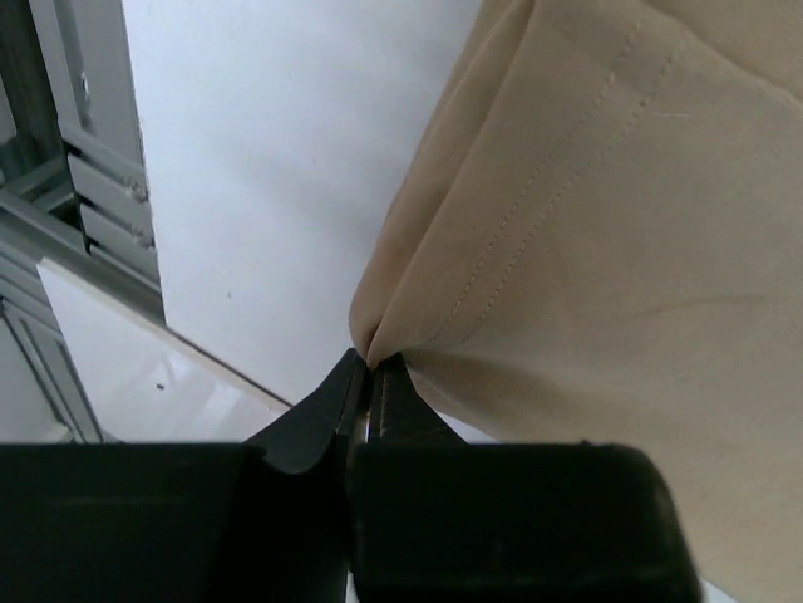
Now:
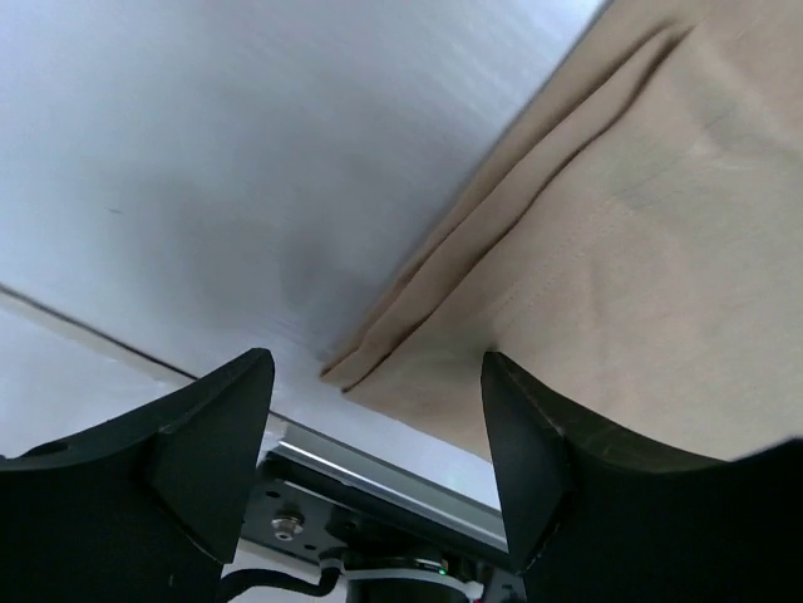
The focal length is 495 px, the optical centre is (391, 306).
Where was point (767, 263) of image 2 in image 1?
[756, 369]
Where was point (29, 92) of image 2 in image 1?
[175, 225]
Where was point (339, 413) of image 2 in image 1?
hidden
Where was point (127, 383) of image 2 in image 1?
[255, 407]
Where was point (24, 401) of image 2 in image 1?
[200, 410]
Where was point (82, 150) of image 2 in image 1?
[205, 257]
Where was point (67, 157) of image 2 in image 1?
[199, 261]
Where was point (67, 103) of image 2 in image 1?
[193, 231]
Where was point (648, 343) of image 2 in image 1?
[656, 432]
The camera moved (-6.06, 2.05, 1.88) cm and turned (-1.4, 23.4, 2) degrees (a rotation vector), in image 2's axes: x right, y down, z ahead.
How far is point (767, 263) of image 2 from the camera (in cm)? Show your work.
Match in image 1: (756, 369)
Lens distortion: small
With the camera's turn undone = (756, 369) rotated by (1.4, -23.4, -2) degrees = (506, 339)
Shift in x = 506 − 767 = -261 px
Pixels from centre = 506 − 391 = 115 px
Depth = (focal length × move right − pixels from centre × move ahead) ÷ shift = (495 × (-6.06) − 115 × 1.88) ÷ (-261) = (-2999.7 − 216.2) ÷ (-261) = -3215.9 ÷ (-261) = 12.3 cm
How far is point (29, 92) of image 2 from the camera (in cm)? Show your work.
Match in image 1: (175, 225)
Lens distortion: small
With the camera's turn undone = (175, 225) rotated by (1.4, -23.4, -2) degrees = (-146, 197)
Shift in x = -146 − 29 = -175 px
Pixels from centre = -146 − 391 = -537 px
Depth = (focal length × move right − pixels from centre × move ahead) ÷ shift = (495 × (-6.06) − (-537) × 1.88) ÷ (-175) = (-2999.7 − (-1009.56)) ÷ (-175) = -1990.14 ÷ (-175) = 11.4 cm
